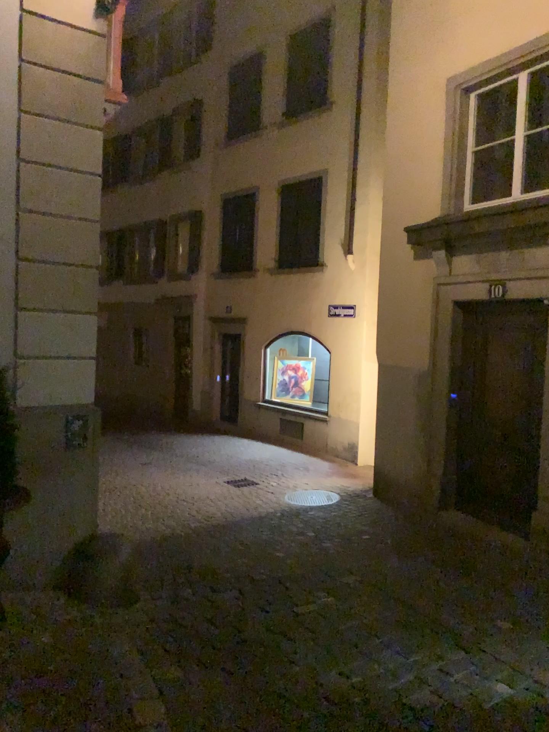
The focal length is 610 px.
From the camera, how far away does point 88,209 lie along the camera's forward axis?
416 cm

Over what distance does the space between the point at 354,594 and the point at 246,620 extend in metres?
0.88

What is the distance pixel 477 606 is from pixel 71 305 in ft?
11.3

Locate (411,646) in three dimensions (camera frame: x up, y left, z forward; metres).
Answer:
(-1.71, -0.82, 3.62)

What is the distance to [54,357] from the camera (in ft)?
13.3

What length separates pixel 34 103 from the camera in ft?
12.8

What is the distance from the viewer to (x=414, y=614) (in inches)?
159

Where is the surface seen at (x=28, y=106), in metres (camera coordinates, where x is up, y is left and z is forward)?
(1.61, 1.56, 3.88)

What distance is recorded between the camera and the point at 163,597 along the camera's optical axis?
4277mm

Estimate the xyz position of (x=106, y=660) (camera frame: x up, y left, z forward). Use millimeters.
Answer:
(-1644, 910, 3305)

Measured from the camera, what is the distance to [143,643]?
3.56 meters

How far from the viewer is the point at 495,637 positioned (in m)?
3.75

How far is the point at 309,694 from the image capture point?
307cm

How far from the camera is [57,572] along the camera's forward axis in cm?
411

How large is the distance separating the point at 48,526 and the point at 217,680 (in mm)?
1561

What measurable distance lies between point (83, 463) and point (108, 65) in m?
2.75
